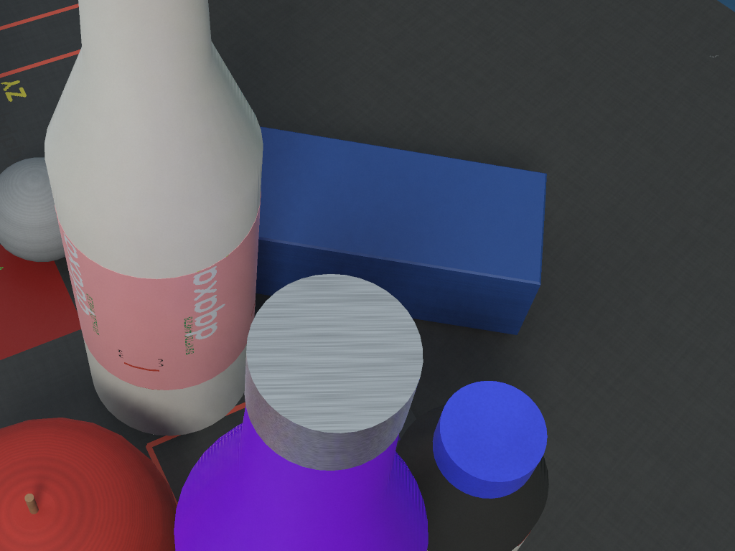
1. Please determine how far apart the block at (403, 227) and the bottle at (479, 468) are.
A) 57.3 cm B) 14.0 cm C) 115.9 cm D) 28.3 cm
B) 14.0 cm
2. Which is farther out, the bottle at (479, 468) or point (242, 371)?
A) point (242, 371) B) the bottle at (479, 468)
A) point (242, 371)
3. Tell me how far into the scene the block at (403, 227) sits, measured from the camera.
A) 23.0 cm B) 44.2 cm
B) 44.2 cm
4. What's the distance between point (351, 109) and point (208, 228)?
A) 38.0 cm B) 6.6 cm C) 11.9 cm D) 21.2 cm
D) 21.2 cm
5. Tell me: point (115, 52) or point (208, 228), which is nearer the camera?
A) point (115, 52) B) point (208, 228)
A) point (115, 52)
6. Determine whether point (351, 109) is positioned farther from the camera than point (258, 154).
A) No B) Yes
B) Yes
